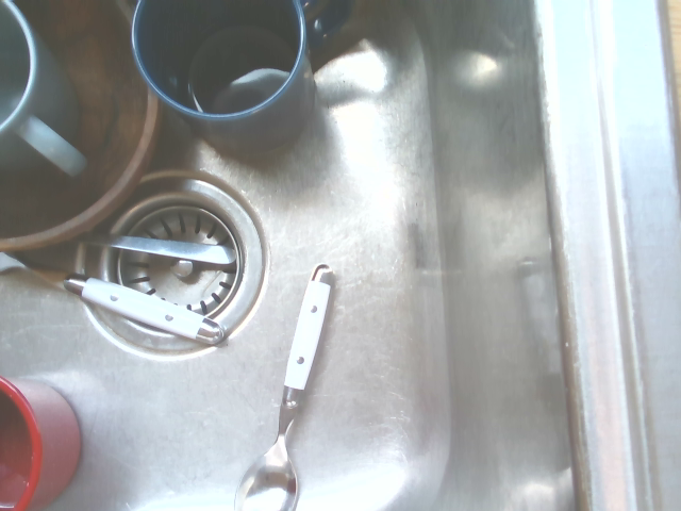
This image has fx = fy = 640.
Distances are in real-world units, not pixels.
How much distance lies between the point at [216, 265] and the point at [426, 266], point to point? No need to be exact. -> about 132 mm
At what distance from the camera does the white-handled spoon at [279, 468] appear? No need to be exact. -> about 391 mm
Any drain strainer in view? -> yes
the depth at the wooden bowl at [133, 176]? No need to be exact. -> about 385 mm
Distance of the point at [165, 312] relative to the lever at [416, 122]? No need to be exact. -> This image doesn't seem to have a lever in it.
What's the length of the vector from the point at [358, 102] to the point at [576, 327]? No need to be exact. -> about 246 mm
